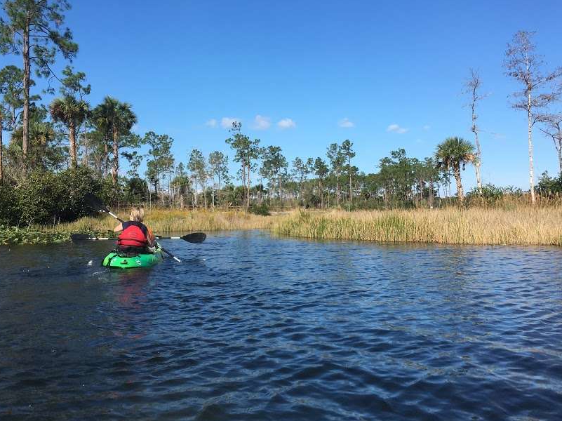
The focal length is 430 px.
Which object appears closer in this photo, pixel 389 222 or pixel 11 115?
pixel 389 222

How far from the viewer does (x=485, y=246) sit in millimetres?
17015

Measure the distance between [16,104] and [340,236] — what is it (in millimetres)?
39283

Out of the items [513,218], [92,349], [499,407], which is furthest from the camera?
[513,218]

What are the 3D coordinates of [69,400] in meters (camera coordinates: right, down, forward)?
(-1.94, 1.73, 3.99)

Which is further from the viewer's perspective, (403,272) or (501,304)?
(403,272)

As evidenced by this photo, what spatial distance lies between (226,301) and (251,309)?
81 cm

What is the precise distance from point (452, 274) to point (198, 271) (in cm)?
657

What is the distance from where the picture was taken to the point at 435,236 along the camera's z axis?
61.9 feet

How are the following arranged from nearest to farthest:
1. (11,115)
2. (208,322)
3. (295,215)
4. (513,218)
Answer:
(208,322), (513,218), (295,215), (11,115)

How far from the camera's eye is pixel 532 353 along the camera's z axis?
526 cm

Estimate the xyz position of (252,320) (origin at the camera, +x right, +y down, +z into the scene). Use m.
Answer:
(-0.46, 1.72, 6.87)

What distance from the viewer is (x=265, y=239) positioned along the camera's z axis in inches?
933

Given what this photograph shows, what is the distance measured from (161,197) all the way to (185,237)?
45.6 metres

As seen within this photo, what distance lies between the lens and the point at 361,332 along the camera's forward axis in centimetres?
617

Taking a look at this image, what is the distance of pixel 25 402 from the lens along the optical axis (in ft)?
12.9

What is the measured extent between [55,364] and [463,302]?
6.61 meters

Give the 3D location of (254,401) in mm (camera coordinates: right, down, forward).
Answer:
(-248, 1746, 4052)

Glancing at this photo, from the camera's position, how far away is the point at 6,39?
27285 millimetres

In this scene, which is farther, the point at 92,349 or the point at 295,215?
the point at 295,215

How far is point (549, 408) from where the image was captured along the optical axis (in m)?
3.89

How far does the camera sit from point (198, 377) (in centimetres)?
455

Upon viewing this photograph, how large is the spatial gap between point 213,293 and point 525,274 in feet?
24.5
